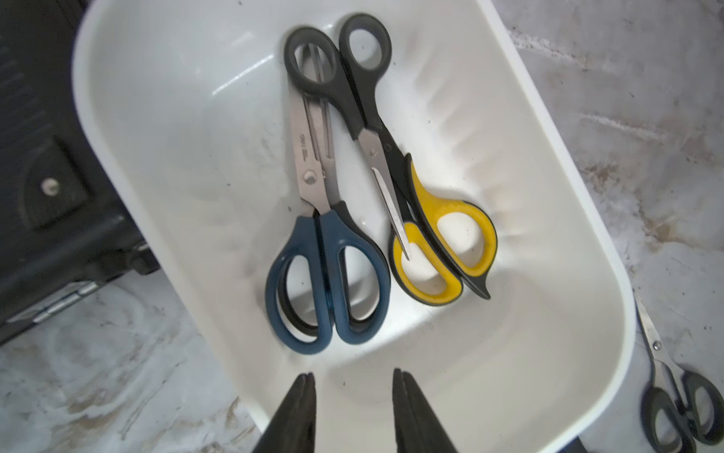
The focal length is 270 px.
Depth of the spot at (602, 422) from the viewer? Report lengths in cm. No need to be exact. 18
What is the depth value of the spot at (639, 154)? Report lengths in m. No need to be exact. 0.19
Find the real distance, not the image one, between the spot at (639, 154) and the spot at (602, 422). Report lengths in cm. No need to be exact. 17
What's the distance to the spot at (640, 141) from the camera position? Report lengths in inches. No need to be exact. 8
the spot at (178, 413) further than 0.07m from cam yes
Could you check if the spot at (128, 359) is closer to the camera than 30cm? yes
